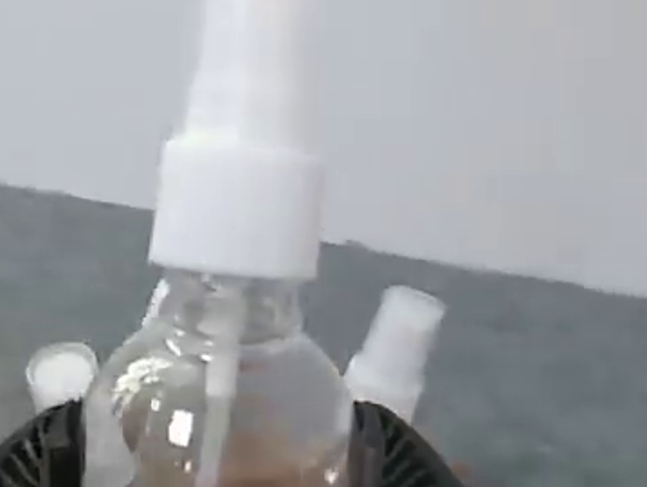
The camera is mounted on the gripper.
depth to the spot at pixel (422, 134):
20.2in.
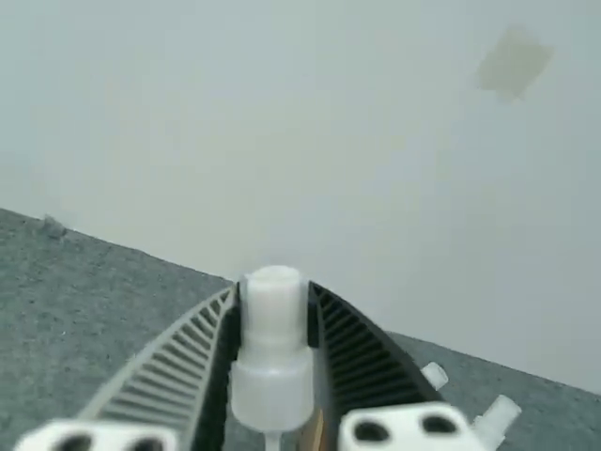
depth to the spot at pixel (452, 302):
21.5in.
